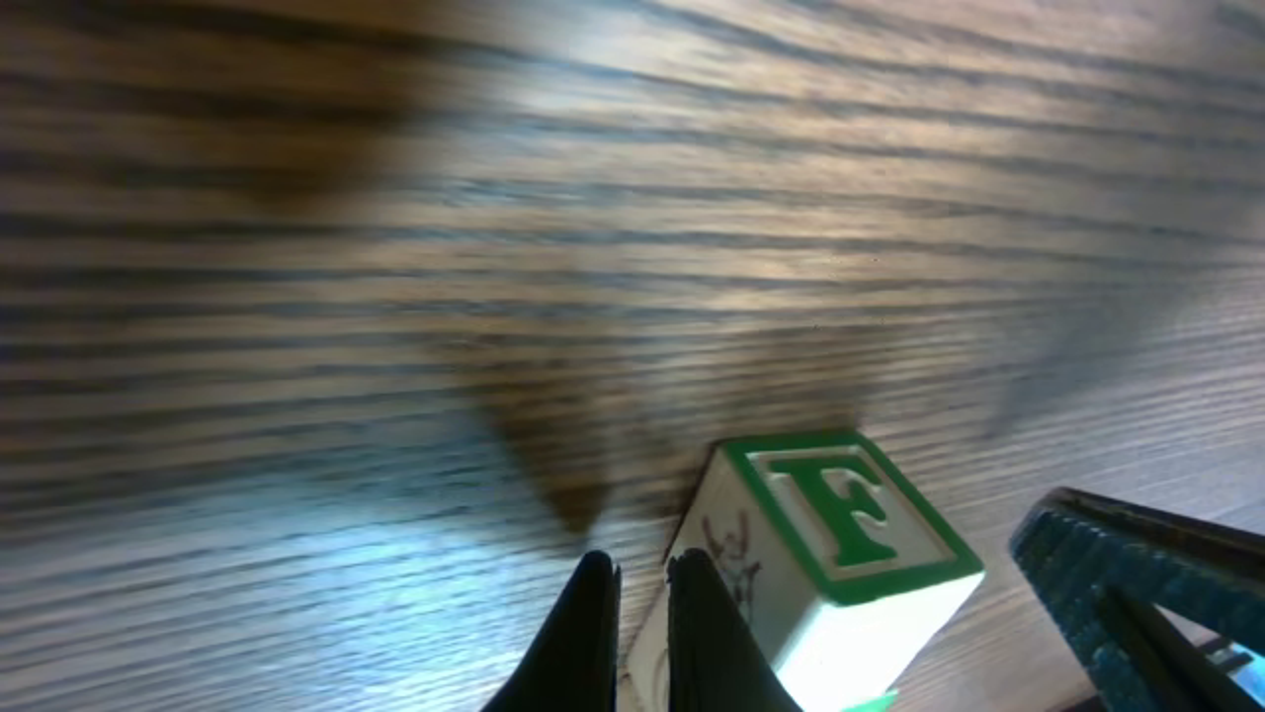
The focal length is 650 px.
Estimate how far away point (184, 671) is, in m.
0.08
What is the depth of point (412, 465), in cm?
7.7
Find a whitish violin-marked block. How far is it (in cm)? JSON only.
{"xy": [850, 566], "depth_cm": 8.2}
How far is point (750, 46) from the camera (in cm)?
6.2
